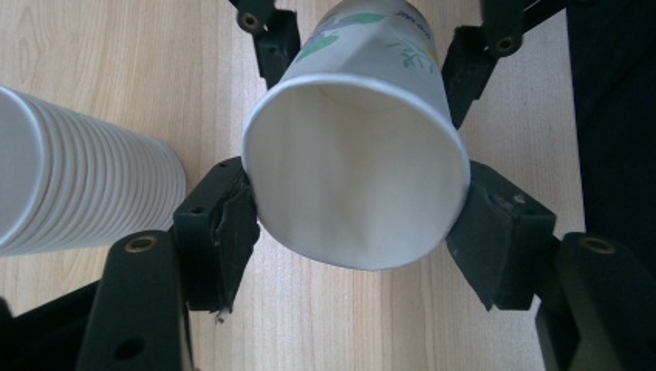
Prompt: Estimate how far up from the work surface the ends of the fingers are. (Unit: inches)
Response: The tips are 3.8in up.

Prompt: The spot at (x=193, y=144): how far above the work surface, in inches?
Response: It's 0.0in up.

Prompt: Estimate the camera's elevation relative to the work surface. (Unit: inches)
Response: It's 8.1in up.

